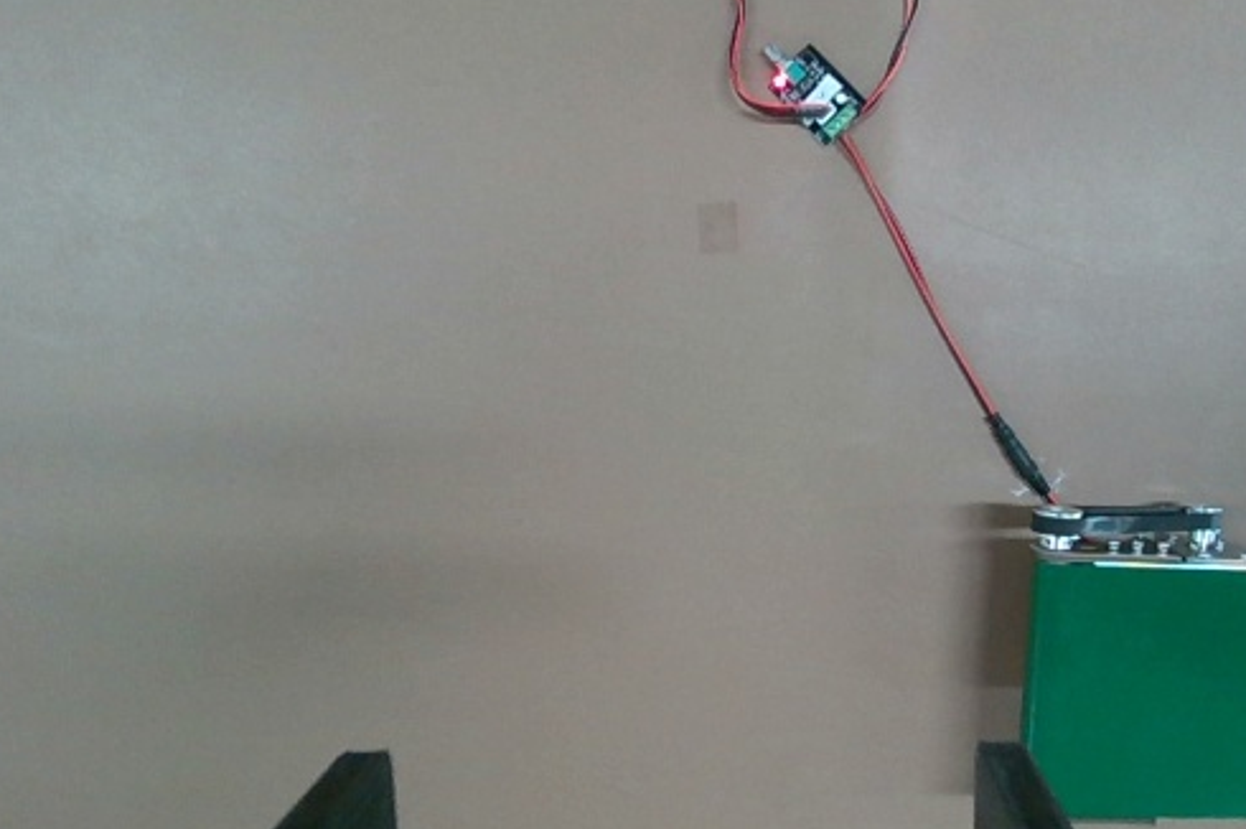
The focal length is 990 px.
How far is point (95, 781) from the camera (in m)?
0.594
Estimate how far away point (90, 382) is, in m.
0.571
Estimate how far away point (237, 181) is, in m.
0.565
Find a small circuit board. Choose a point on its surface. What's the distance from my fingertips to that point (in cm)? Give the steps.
Where the fingertips would meet: pixel (691, 770), depth ≈ 16.4 cm
Small circuit board: pixel (804, 80), depth ≈ 56.9 cm
Ahead = object depth − fingertip depth = 56.9 − 16.4 = 40.5 cm
Right of the fingertips ≈ 4.0 cm
Down from the fingertips ≈ -24.6 cm
Straight-line distance = √(ahead² + right² + down²) = √(40.5² + 4.0² + (-24.6)²) = 47.6 cm
